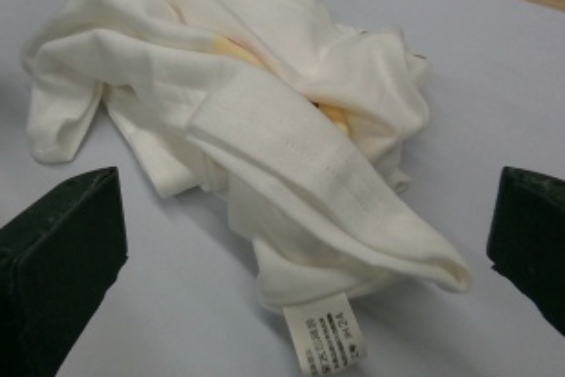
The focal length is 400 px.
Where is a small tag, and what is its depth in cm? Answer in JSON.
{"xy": [328, 343], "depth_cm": 12.2}
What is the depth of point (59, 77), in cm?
20.7
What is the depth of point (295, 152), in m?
0.13
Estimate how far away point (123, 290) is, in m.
0.15
